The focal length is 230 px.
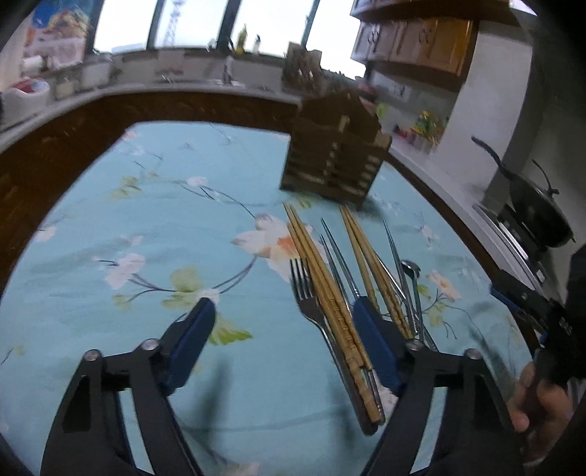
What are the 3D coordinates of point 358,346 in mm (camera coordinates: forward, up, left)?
(176, -93, -67)

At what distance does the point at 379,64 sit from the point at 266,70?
854 millimetres

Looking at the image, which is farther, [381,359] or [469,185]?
[469,185]

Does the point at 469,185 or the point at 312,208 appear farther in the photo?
the point at 469,185

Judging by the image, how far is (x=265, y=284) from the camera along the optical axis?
0.210 m

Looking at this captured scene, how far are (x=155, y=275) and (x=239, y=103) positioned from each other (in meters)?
1.198

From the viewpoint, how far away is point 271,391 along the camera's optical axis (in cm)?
13.7

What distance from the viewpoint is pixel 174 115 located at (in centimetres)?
103.5

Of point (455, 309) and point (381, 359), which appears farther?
point (455, 309)

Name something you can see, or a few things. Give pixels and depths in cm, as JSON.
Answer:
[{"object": "pale blue flowered cloth", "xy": [154, 227], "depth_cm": 22.5}, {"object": "small steel spoon", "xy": [410, 270], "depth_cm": 26.9}, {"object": "silver metal fork", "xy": [306, 293], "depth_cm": 21.3}, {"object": "brown slatted wooden utensil holder", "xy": [333, 153], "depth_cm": 30.9}]

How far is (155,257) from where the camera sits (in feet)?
0.645

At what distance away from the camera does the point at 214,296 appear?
0.186m

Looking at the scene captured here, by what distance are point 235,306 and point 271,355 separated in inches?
2.04

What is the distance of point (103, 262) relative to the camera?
6.75 inches

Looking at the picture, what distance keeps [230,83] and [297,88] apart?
49.0 cm

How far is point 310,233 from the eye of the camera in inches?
11.21

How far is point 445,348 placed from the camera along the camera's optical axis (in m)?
0.188

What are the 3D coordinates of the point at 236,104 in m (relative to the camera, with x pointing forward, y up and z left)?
(1.073, 0.758, 0.254)
